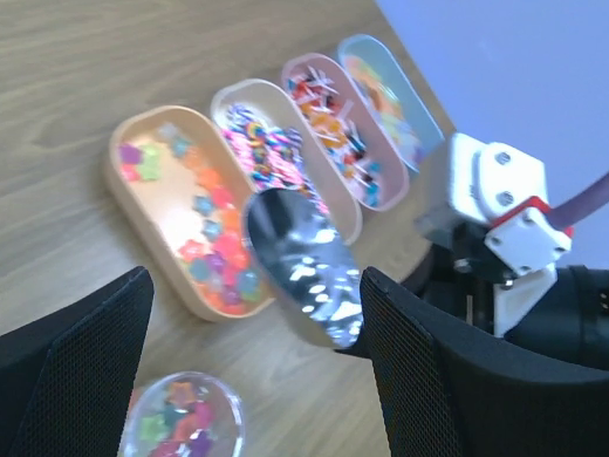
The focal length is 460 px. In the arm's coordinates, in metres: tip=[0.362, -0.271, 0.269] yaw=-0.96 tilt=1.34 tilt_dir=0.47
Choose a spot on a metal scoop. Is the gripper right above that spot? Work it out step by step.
Metal scoop: pixel (305, 259)
Spot straight below the gripper: (100, 361)
Offset right in the image ≈ 0.057 m
Offset up in the image ≈ 0.031 m
Image right, in the arm's axes = (cos(yaw), sin(yaw)) = (cos(-0.96), sin(-0.96)) = (0.574, -0.819)
Image up, in the arm's axes = (-sin(yaw), cos(yaw)) = (0.819, 0.574)
Move = offset right × image right + offset up × image up = 0.057 × (0.574, -0.819) + 0.031 × (0.819, 0.574) = (0.058, -0.029) m
Target = tip + move = (0.362, -0.271) + (0.058, -0.029) = (0.420, -0.300) m
Distance to move = √(0.058² + (-0.029)²) = 0.065 m
Lined up (within 0.02 m)? 0.065 ≥ 0.02, so no
